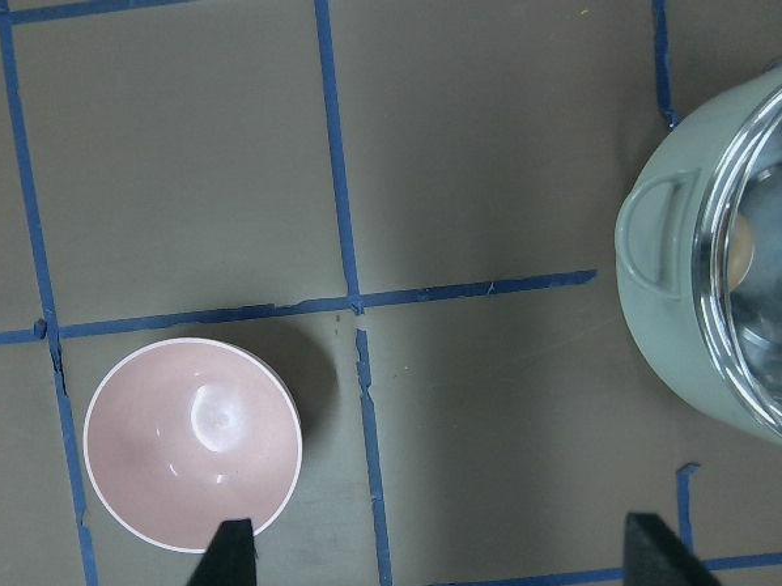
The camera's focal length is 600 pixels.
left/right shift for the lid seen at column 748, row 241: Right by 23.1 centimetres
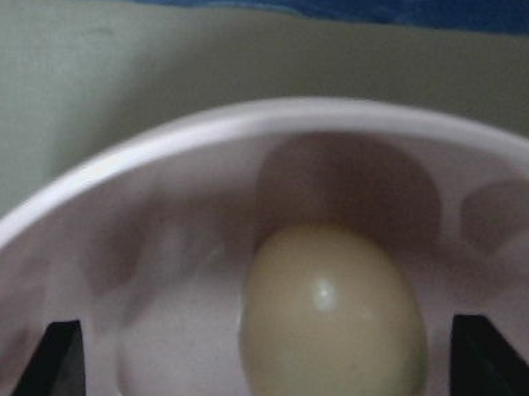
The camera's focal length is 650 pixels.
left/right shift for the egg seen at column 331, row 324: Right by 1.3 centimetres
